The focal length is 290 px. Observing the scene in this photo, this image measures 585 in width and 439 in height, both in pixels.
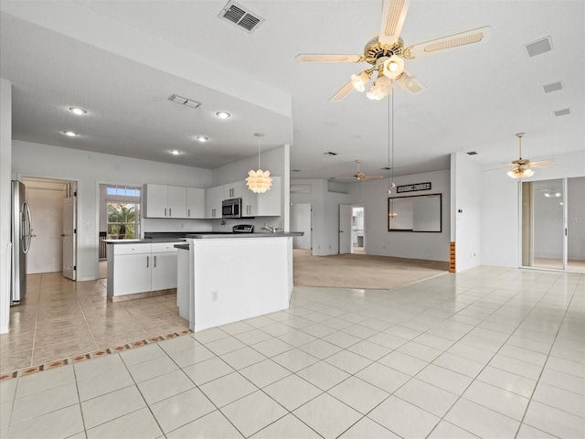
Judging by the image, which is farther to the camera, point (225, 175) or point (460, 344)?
point (225, 175)

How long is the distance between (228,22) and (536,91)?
410cm

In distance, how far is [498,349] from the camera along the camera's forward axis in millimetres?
2775

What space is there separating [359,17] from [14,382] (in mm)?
3989

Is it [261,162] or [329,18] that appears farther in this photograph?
[261,162]

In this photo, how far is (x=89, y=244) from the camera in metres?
6.10

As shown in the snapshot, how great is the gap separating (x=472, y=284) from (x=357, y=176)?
3905mm

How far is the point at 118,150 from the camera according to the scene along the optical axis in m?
6.00

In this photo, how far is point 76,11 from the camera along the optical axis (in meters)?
2.38

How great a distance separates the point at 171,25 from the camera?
102 inches

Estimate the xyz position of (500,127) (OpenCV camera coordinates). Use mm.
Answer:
(3892, -1719, 5449)

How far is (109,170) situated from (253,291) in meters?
4.82

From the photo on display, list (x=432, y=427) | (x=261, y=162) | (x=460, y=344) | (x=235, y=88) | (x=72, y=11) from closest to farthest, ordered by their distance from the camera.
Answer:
(x=432, y=427) < (x=72, y=11) < (x=460, y=344) < (x=235, y=88) < (x=261, y=162)

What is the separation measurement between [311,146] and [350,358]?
512 centimetres

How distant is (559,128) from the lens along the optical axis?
547cm

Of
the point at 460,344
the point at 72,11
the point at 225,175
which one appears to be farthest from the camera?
the point at 225,175

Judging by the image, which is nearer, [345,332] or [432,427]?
[432,427]

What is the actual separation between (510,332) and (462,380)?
1532 millimetres

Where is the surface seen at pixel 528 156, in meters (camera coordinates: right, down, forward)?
(6.31, -1.67, 7.78)

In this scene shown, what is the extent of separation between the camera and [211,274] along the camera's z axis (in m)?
3.38

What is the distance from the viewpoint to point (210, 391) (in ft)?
6.75

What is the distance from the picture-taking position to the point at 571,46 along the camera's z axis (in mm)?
2959

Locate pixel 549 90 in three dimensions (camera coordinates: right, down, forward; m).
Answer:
(3.44, -1.73, 3.90)
